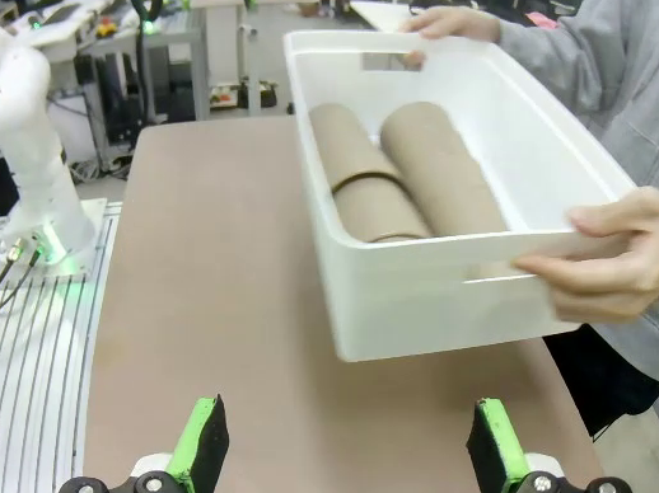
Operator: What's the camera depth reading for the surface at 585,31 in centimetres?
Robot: 54.3 cm
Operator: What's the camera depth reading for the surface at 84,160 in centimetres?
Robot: 237.3 cm
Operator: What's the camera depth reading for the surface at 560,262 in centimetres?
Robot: 27.1 cm
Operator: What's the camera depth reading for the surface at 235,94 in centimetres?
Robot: 294.0 cm
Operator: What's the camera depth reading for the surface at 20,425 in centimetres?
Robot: 56.5 cm
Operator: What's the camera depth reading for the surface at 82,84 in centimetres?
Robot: 211.9 cm
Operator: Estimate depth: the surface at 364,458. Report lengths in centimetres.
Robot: 45.6 cm
